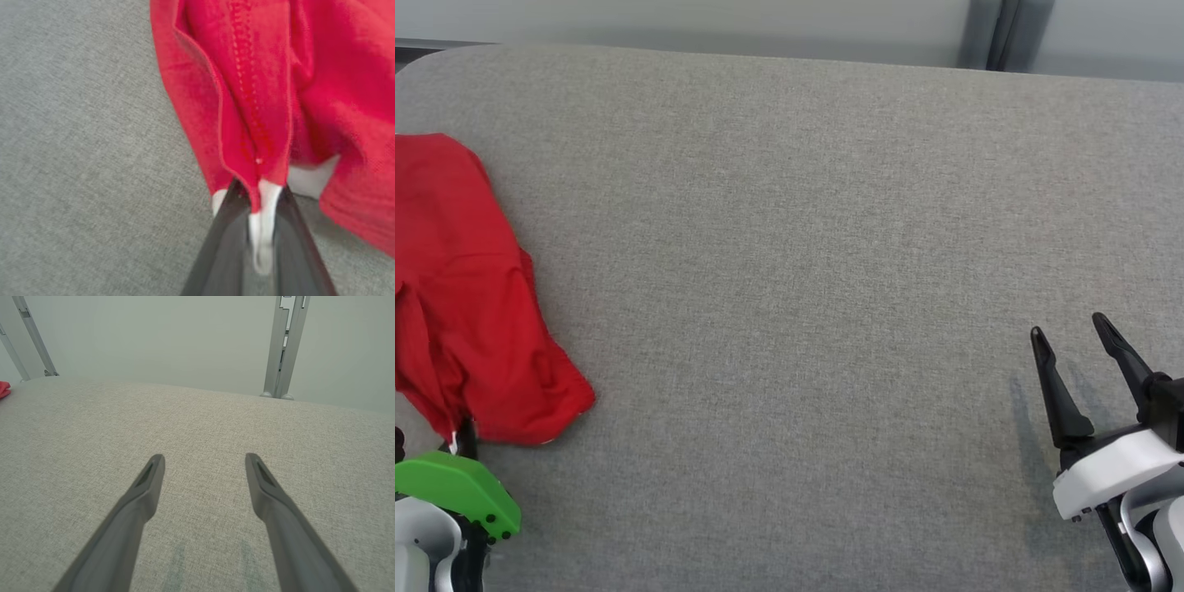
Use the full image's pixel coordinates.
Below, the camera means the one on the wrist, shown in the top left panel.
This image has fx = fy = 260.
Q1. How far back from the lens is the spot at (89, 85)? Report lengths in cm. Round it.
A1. 14 cm

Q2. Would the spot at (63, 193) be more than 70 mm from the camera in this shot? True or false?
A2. true

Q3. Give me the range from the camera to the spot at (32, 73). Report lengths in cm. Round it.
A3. 15 cm

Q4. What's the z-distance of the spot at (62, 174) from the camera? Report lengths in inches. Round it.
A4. 5 in

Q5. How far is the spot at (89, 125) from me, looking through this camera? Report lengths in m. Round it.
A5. 0.13 m

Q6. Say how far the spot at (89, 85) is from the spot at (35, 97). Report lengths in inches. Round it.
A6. 1 in

